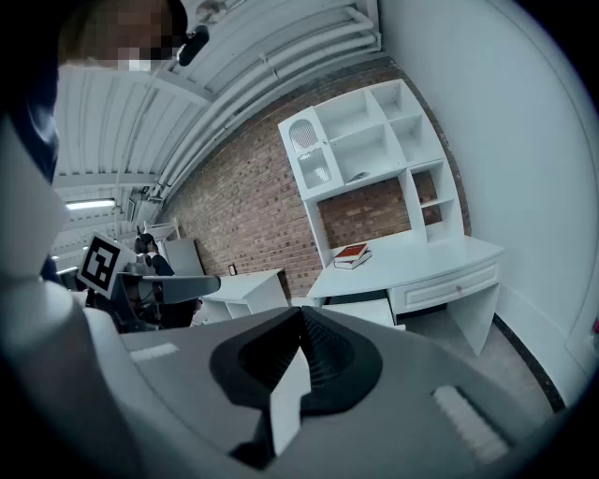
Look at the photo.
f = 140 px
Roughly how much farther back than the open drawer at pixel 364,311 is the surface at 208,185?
3.8 feet

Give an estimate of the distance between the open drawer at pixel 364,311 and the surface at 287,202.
3.6 feet

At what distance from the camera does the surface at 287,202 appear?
4.4 feet

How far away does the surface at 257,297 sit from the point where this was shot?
3.5 feet

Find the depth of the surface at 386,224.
3.5 feet

